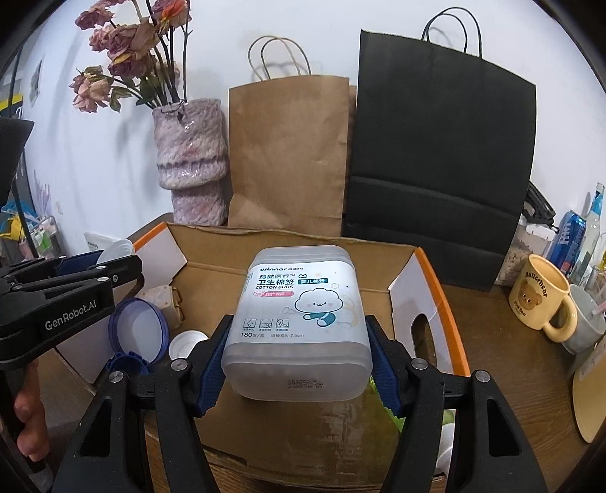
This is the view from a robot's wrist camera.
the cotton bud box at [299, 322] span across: 6 centimeters
